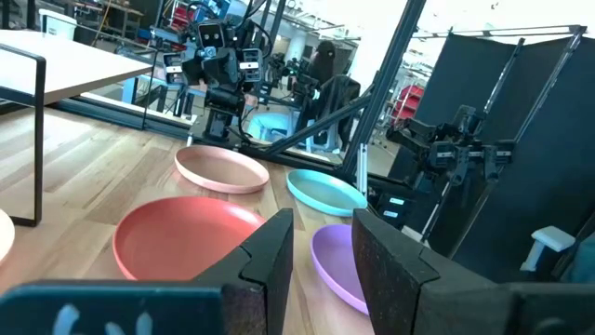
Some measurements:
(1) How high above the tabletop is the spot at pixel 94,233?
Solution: 0.000 m.
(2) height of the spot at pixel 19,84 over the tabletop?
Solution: 0.152 m.
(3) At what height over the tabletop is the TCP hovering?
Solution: 0.197 m.
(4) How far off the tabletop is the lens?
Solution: 0.246 m.
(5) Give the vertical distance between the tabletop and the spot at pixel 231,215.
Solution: 0.018 m.
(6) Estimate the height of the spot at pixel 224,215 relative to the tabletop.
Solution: 0.015 m.
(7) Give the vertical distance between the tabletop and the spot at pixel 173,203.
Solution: 0.026 m.
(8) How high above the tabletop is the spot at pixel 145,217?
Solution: 0.022 m.
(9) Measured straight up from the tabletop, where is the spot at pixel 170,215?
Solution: 0.015 m.
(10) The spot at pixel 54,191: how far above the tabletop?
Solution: 0.000 m.
